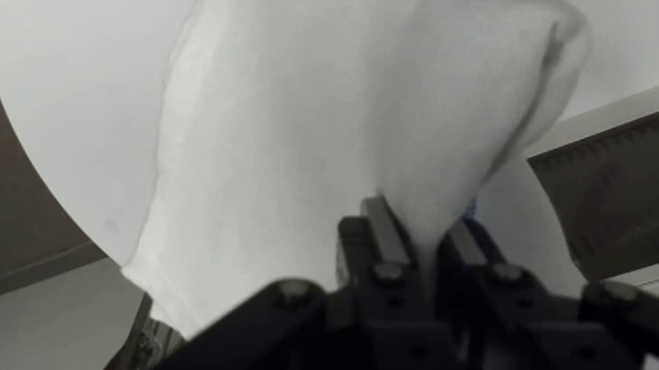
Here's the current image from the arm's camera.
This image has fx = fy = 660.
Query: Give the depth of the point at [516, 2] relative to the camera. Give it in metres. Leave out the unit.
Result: 0.148
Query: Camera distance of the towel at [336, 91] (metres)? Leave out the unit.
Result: 0.180
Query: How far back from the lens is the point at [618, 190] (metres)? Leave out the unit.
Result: 0.617
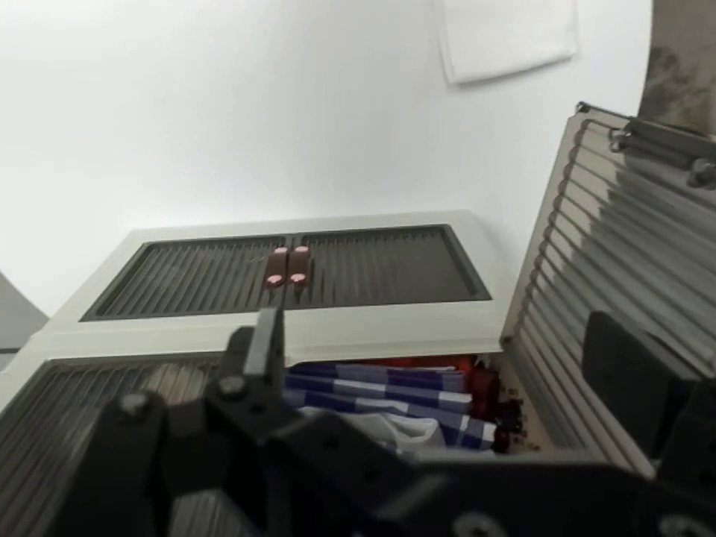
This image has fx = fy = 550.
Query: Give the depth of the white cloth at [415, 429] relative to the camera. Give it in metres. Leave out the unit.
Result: 0.443
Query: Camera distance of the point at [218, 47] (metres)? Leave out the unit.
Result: 0.651
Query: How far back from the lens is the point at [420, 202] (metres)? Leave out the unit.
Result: 0.739
